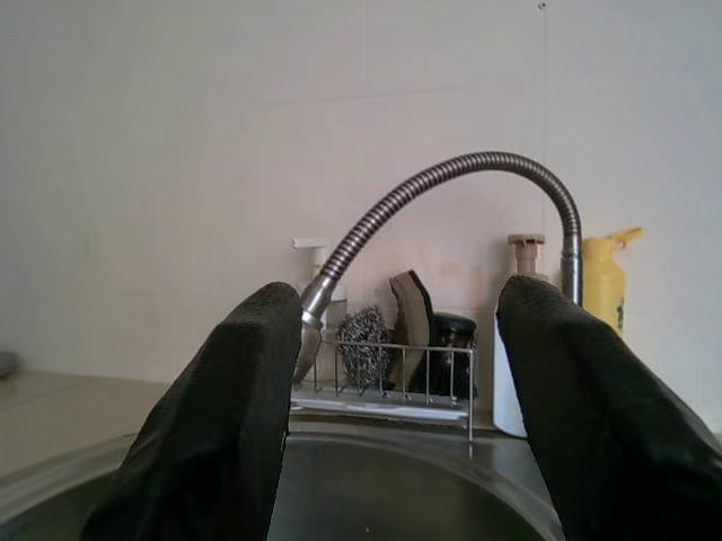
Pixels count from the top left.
> Report the depth value at the faucet at (448, 169).
343 mm.
> So how far away from us is the surface at (622, 132) in this picture?
The camera is 458 mm from the surface at (622, 132).
> Give me the range from the camera to the surface at (677, 111).
About 446 mm from the camera.
> What distance separates the surface at (377, 76) from the camera?
532 mm, roughly.
